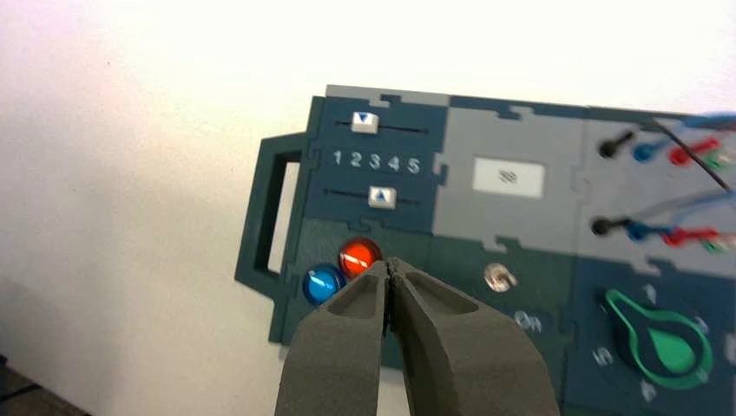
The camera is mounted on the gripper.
The depth at the red button @ (358, 256) is 0.271 m.
The depth at the green knob @ (663, 341) is 0.221 m.
The depth at the top slider @ (364, 123) is 0.282 m.
The depth at the surface at (693, 43) is 0.352 m.
